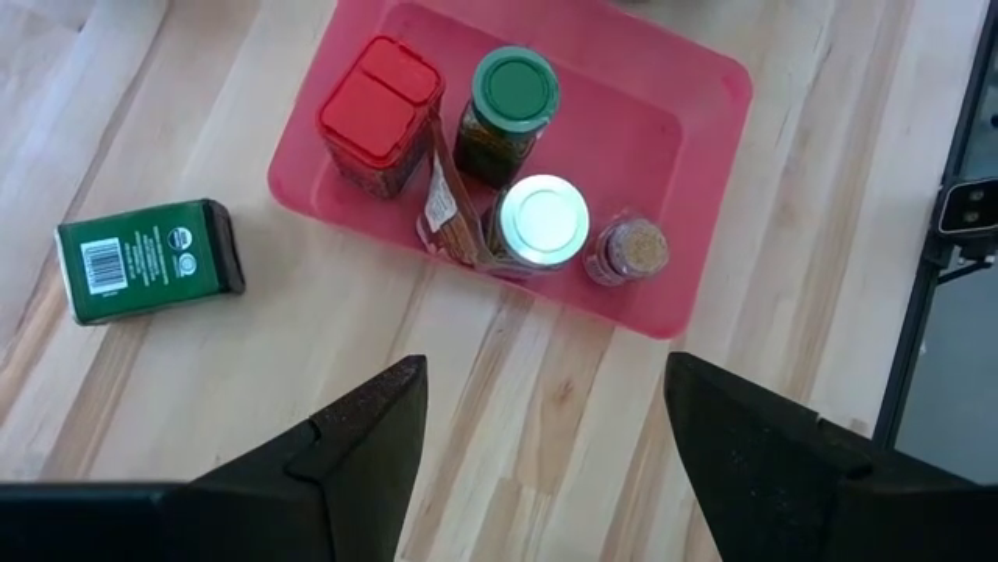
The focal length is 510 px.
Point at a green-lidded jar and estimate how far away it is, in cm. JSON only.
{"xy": [510, 108], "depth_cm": 24.6}
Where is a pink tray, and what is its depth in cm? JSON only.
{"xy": [640, 141], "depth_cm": 37.5}
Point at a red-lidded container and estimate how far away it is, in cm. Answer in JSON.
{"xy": [382, 102], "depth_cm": 26.1}
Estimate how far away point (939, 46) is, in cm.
43.1
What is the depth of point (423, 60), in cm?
26.7
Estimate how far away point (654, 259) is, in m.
0.309
